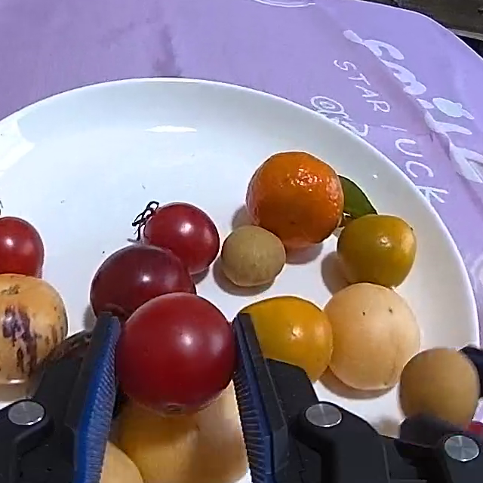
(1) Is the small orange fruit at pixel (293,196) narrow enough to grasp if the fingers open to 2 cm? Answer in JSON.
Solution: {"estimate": false}
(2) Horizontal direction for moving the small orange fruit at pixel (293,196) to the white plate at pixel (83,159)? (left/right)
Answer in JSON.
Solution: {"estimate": "left"}
